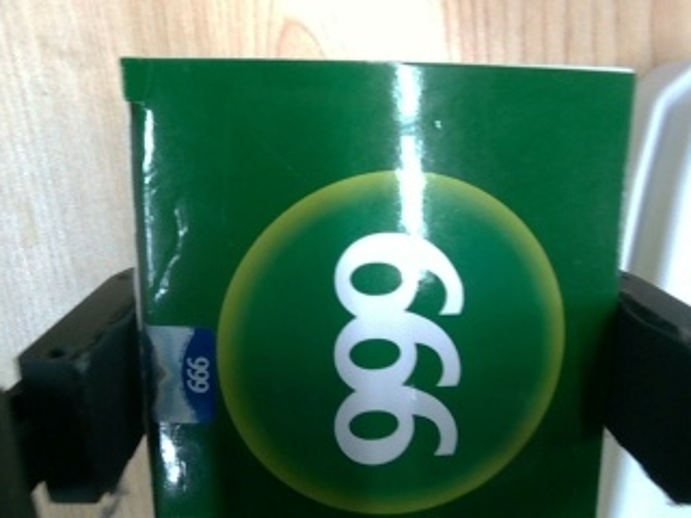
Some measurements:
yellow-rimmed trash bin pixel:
Yellow-rimmed trash bin not visible.
